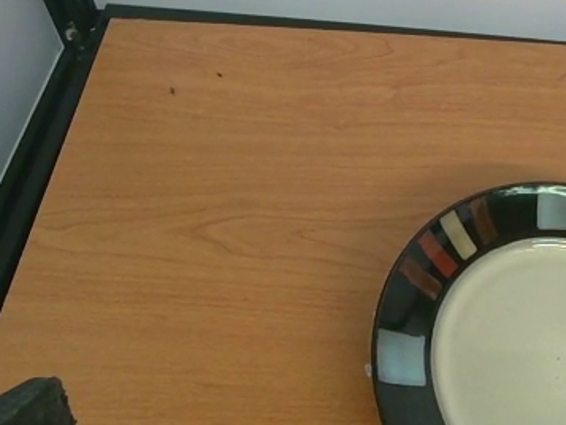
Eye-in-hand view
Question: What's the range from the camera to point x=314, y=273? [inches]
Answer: 16 in.

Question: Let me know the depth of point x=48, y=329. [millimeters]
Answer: 386 mm.

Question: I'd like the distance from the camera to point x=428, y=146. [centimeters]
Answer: 45 cm.

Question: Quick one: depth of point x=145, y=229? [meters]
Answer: 0.42 m.

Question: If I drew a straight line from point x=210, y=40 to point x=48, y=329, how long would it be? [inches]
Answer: 10 in.

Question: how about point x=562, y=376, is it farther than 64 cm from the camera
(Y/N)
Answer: N.

